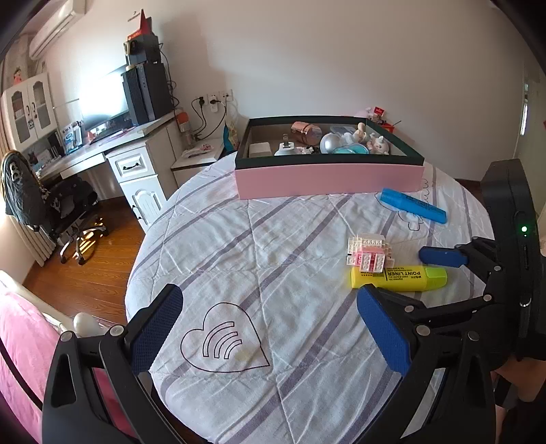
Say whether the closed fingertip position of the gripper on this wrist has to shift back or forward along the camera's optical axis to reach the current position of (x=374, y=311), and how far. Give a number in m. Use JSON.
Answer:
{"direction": "back", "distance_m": 0.044}

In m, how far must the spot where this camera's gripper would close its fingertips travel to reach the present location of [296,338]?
0.05

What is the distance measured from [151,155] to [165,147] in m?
0.17

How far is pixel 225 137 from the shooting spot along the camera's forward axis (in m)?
1.21

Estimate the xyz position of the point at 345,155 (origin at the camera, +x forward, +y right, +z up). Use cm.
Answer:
(24.8, 9.9, 8.9)

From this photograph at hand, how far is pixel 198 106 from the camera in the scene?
3.988 ft

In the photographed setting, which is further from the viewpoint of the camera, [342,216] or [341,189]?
[341,189]

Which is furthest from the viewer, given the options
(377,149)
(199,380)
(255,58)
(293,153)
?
(255,58)

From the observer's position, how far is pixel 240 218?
0.826 feet

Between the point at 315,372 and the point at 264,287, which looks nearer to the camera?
the point at 315,372

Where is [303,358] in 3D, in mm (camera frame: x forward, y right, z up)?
(126, 25, -95)

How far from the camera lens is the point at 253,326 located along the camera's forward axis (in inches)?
5.88

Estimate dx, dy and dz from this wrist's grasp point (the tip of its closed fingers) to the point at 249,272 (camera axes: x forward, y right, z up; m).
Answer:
(0.061, -0.017, -0.009)

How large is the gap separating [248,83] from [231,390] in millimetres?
1466

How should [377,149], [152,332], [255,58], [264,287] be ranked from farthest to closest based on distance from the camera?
[255,58] → [377,149] → [264,287] → [152,332]

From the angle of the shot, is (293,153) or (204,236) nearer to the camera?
(204,236)

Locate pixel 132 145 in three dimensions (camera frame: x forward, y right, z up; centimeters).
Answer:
(85.6, -68.9, 40.3)

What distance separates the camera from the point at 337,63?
1.03 m

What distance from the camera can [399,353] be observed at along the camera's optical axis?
0.188ft

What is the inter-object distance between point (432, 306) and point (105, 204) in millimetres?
2511

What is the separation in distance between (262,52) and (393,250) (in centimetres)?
139.0

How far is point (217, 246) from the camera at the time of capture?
0.720ft

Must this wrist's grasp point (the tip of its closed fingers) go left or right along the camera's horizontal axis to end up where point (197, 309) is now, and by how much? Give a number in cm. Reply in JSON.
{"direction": "left", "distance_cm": 6.0}

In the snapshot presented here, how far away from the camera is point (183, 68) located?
1.03m

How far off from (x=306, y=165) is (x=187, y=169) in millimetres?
1046

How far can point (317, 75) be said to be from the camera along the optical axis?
43.39 inches

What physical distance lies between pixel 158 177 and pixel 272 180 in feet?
3.16
